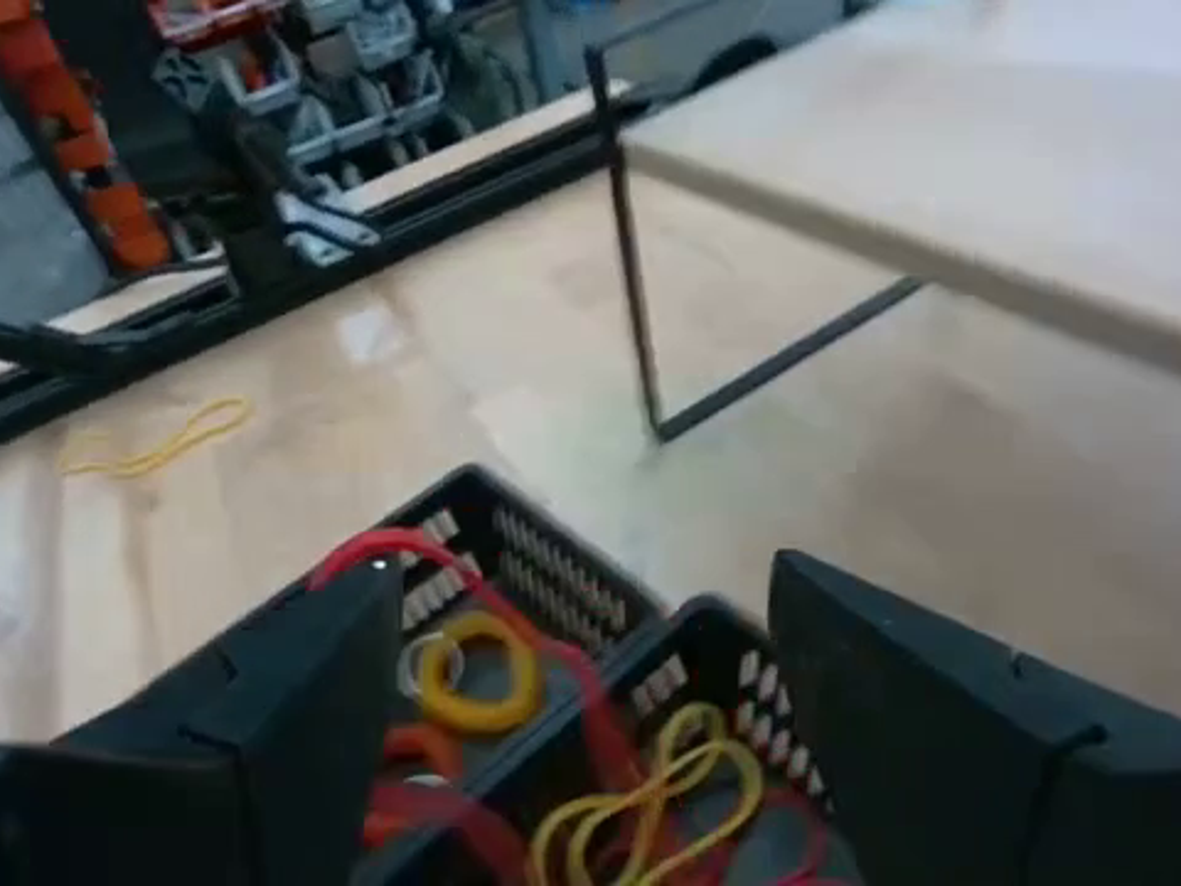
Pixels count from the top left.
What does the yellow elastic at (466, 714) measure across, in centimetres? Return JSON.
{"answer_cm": 4.7}
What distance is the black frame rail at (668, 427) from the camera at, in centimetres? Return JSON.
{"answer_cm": 38.6}
